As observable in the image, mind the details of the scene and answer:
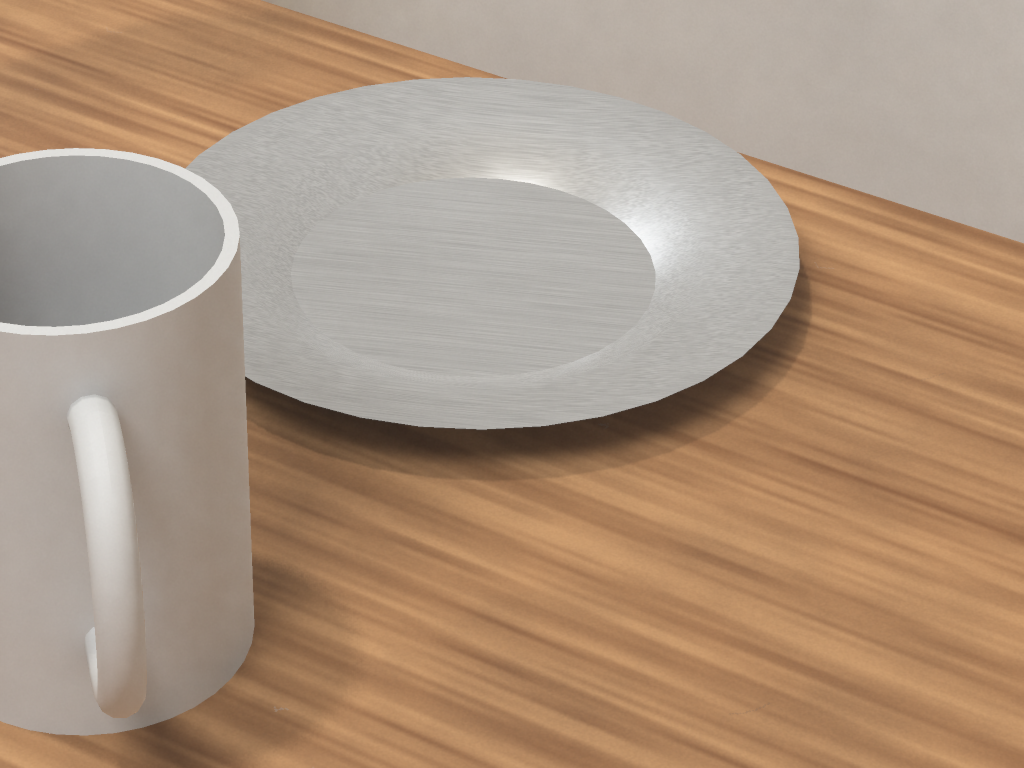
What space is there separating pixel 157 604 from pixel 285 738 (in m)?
0.04

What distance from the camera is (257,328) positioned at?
2.529 feet

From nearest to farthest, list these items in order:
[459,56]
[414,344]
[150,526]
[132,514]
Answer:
1. [132,514]
2. [150,526]
3. [414,344]
4. [459,56]

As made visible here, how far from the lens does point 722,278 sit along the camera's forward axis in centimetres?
79.4

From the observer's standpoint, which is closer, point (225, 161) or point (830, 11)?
point (225, 161)

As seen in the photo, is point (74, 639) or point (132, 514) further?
point (74, 639)

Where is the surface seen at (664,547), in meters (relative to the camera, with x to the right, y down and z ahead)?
(0.035, 0.038, 0.720)

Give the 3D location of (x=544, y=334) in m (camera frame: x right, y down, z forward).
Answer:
(0.008, -0.012, 0.784)

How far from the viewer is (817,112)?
971mm

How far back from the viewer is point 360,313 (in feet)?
2.59

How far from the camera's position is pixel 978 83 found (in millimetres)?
934

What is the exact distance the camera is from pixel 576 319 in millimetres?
790

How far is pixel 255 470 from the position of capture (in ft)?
2.43

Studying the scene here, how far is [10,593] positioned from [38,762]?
3.9cm

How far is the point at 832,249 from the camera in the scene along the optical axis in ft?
2.71

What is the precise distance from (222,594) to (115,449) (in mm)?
74
